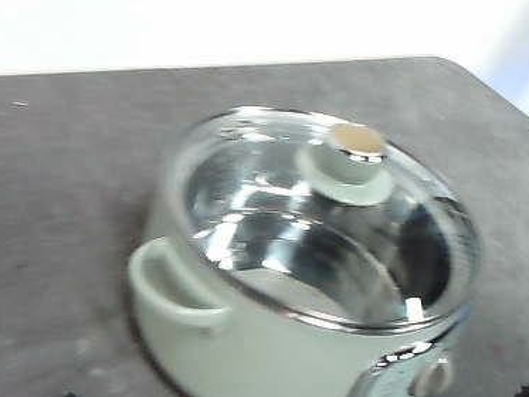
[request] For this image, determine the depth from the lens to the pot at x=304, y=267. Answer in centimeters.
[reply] Depth: 57.4cm.
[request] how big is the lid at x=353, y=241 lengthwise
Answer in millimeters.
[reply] 233mm, roughly.
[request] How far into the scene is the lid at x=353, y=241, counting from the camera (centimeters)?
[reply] 56.9cm from the camera.
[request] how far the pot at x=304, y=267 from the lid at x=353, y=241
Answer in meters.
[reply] About 0.050m apart.
